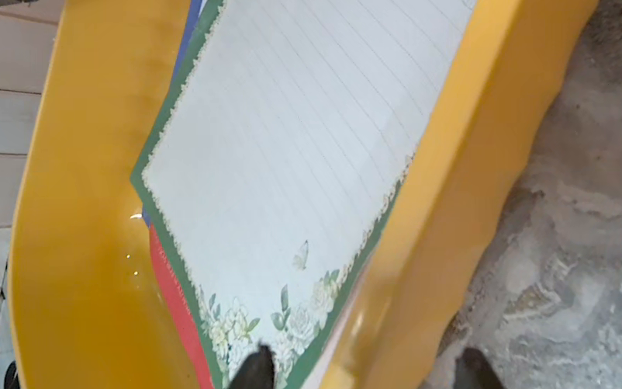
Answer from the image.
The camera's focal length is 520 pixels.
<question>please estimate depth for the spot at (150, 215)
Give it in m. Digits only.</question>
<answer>0.328</answer>
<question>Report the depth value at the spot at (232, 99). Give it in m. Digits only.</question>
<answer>0.259</answer>
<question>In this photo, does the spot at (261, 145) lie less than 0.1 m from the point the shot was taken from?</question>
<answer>no</answer>
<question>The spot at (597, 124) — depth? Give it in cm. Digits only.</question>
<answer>13.7</answer>
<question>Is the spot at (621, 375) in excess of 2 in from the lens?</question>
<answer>yes</answer>
